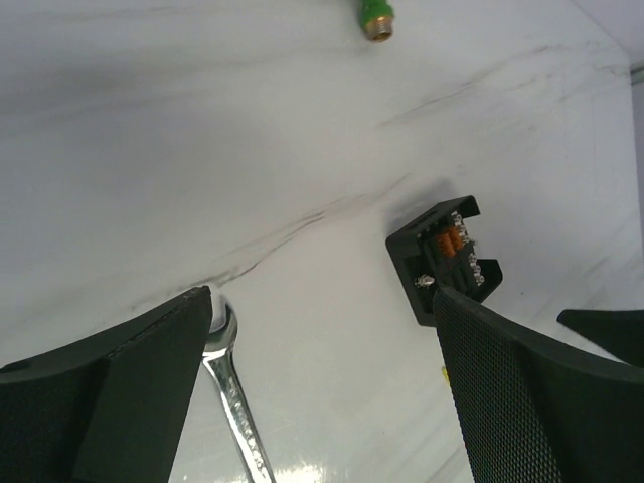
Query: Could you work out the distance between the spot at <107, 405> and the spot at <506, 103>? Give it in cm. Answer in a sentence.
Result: The distance separating the spot at <107, 405> and the spot at <506, 103> is roughly 48.6 cm.
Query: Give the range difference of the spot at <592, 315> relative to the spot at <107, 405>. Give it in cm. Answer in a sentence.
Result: The depth offset of the spot at <592, 315> relative to the spot at <107, 405> is 21.8 cm.
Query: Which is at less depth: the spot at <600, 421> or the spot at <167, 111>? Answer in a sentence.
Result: Checking the spot at <600, 421> against the spot at <167, 111>, the one with less depth is the spot at <600, 421>.
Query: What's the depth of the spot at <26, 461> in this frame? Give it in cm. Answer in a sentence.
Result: From where the picture was taken, the spot at <26, 461> is about 6.2 cm away.
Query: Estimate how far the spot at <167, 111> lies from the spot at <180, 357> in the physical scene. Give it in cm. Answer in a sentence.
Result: The spot at <180, 357> and the spot at <167, 111> are 16.8 cm apart.
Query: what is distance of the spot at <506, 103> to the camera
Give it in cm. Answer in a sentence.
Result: Measured from the camera, the spot at <506, 103> is 44.6 cm away.
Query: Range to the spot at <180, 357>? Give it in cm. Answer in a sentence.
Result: From the viewpoint of this photo, the spot at <180, 357> is 11.9 cm away.
